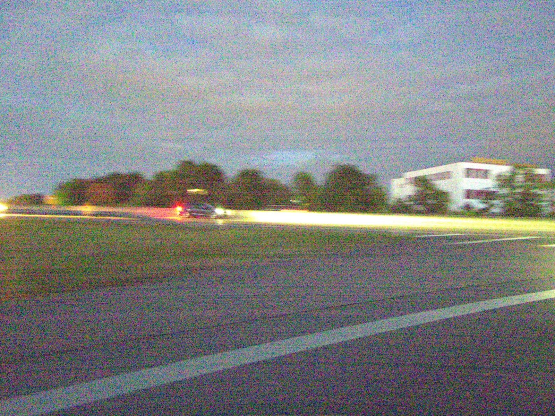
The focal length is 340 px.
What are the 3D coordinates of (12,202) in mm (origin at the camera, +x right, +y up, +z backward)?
(-33068, 660, -44922)

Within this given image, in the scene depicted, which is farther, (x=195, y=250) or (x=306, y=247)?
(x=306, y=247)

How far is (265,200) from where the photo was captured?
6268 centimetres

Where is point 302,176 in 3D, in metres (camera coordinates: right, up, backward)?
(4.40, 5.22, -59.44)

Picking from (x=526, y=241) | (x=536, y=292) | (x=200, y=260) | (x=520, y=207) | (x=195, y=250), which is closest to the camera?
(x=536, y=292)

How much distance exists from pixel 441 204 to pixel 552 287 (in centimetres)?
5230

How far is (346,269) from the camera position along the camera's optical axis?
7.12 meters

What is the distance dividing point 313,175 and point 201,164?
28702mm

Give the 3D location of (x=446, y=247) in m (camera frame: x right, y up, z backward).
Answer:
(6.20, -1.38, -12.15)

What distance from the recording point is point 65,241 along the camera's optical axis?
34.9ft

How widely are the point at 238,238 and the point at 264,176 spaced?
52.5 m

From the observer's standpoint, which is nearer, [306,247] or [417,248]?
[306,247]

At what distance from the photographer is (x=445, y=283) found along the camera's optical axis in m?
6.01

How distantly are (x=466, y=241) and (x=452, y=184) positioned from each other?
69241 mm

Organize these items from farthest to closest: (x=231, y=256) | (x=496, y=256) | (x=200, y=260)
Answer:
(x=496, y=256) > (x=231, y=256) > (x=200, y=260)

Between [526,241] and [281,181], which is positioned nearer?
[526,241]

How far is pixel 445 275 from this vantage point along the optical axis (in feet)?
22.4

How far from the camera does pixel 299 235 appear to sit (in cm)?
1423

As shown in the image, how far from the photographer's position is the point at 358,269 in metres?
7.18

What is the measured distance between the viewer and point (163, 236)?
1234 cm

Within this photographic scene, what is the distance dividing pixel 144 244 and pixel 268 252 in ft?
12.9

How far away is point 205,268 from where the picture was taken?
6.96 meters

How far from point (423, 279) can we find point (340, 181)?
51.2 m
